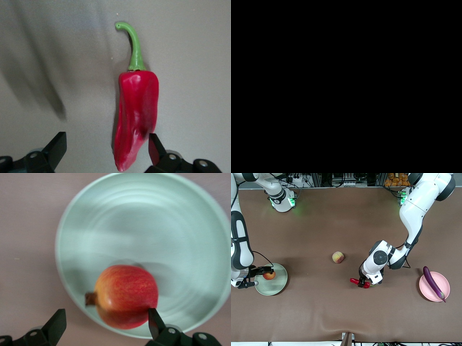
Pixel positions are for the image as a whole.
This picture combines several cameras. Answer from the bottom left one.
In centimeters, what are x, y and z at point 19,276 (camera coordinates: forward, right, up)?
(29.8, -20.9, -3.5)

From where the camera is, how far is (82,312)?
269 mm

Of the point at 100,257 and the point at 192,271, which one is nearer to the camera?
the point at 192,271

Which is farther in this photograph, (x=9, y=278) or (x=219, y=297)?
(x=9, y=278)

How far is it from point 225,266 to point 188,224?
6.2cm

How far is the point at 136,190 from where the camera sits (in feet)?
0.540

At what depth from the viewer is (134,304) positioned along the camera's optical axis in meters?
0.145

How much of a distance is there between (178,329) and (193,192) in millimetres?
169

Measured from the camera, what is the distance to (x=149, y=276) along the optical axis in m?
0.163

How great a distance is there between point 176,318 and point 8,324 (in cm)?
42.8

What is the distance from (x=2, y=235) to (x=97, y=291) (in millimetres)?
248

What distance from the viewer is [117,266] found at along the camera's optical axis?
0.172m

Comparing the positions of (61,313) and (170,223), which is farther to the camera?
(170,223)

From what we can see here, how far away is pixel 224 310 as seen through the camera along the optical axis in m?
0.183

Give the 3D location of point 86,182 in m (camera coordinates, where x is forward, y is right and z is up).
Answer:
(0.191, -0.042, 0.107)

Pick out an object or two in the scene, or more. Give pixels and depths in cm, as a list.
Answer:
- pomegranate (124,295): 14.5 cm
- plate (144,220): 17.7 cm

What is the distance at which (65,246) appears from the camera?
8.47 inches

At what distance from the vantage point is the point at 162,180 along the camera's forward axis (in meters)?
0.148
